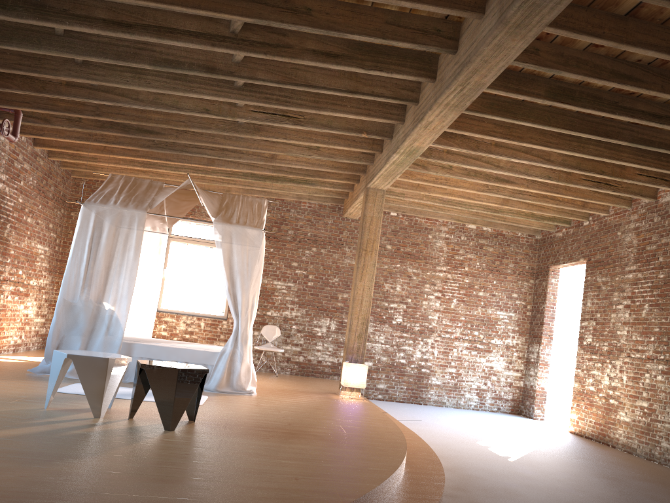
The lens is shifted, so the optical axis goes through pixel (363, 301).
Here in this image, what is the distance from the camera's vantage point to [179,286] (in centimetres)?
1071

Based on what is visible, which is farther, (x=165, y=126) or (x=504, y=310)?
(x=504, y=310)

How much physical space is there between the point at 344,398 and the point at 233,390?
5.52 ft

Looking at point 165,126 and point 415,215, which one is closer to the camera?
point 165,126

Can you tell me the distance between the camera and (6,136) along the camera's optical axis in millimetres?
6666

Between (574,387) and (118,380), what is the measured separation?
7.67 metres

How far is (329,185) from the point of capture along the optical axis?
995 centimetres

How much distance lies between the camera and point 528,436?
28.9 ft

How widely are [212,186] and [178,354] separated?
4.52 m

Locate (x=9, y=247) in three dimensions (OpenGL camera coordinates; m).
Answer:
(-5.06, 0.76, -8.24)

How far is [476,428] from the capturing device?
29.7 ft

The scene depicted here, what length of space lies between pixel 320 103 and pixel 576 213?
5672mm

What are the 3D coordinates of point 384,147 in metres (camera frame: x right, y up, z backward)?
(0.26, 2.04, -7.64)

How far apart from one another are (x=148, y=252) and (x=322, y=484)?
255 inches

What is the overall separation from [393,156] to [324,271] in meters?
4.41

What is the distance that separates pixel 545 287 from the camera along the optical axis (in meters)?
11.4

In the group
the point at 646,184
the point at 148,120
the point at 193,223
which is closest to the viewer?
the point at 148,120

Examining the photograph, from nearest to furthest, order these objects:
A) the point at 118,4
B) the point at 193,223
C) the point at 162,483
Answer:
1. the point at 162,483
2. the point at 118,4
3. the point at 193,223

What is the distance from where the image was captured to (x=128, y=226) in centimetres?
712

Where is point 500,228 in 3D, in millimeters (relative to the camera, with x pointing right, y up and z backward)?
(2787, 1477, -11756)

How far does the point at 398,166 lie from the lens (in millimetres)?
7433

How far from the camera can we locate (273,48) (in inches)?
202

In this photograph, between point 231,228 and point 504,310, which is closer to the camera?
point 231,228
